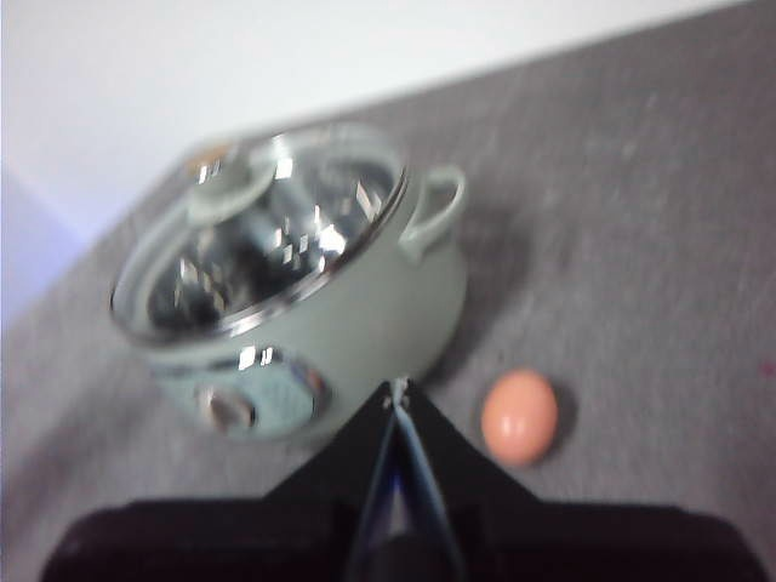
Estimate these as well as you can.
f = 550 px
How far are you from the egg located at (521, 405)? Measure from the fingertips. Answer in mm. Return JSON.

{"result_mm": 207}

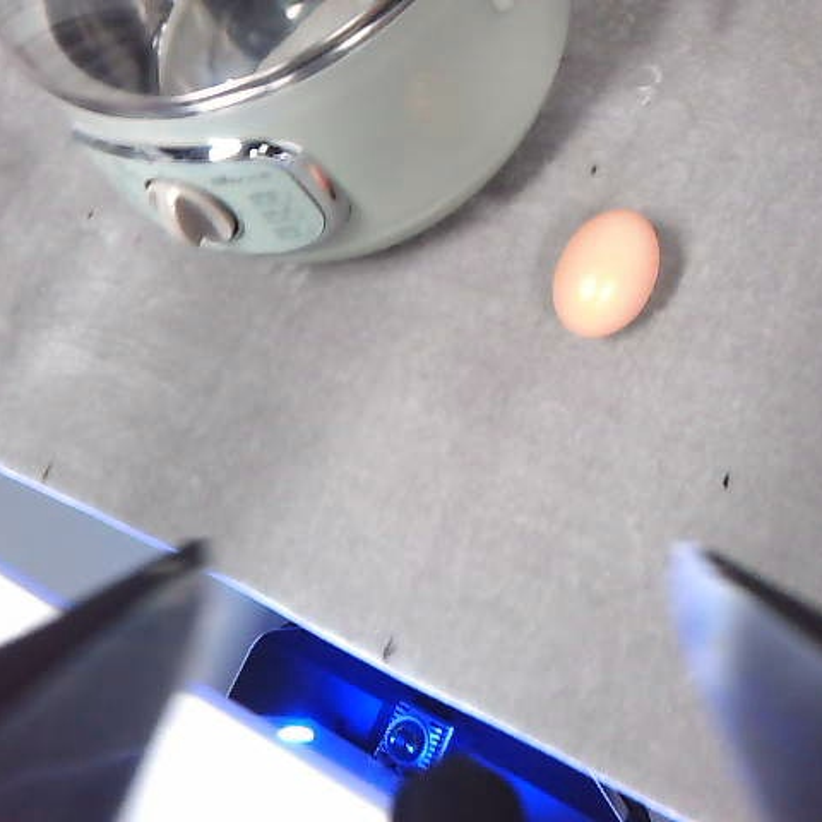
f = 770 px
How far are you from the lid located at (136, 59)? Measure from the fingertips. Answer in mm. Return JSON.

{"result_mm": 382}

